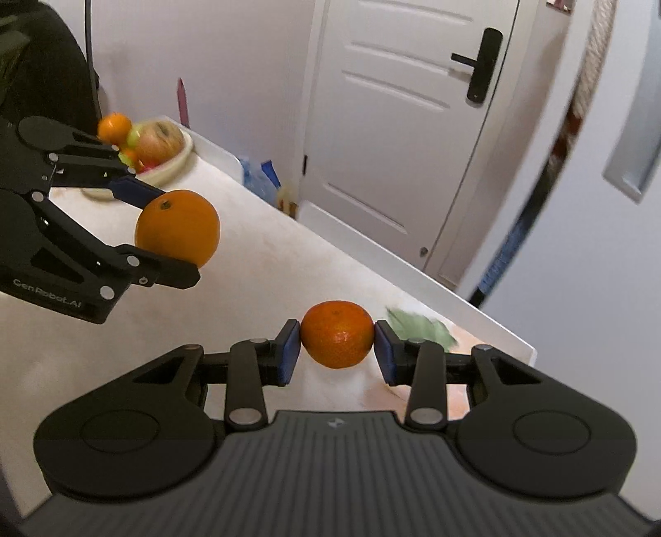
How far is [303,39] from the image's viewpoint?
1102 millimetres

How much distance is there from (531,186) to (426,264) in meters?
1.133

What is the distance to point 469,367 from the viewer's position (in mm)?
85

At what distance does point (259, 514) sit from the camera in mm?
32

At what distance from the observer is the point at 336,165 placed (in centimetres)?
140.6

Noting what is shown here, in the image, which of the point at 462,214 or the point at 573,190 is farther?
the point at 462,214

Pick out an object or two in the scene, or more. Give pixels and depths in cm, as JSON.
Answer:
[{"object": "cream fruit bowl", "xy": [186, 153], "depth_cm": 37.6}, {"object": "small tangerine", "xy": [337, 333], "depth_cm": 12.8}, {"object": "blue bag", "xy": [265, 182], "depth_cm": 109.4}, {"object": "white door", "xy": [393, 103], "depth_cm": 107.5}, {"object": "orange", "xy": [178, 227], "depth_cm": 15.6}]

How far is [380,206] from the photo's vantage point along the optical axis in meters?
1.356

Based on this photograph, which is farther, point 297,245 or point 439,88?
point 439,88

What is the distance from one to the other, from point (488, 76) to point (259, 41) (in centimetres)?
85.0

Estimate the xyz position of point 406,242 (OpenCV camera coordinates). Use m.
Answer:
(0.323, -0.060, 1.355)

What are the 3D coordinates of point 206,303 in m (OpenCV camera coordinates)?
(-0.110, 0.041, 0.247)

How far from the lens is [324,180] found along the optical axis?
150.7 cm

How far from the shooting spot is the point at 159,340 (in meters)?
0.211

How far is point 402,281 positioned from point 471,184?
908 millimetres

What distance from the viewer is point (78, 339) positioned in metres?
0.188

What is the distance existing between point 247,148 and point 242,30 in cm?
53.4

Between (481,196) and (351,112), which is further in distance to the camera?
(351,112)
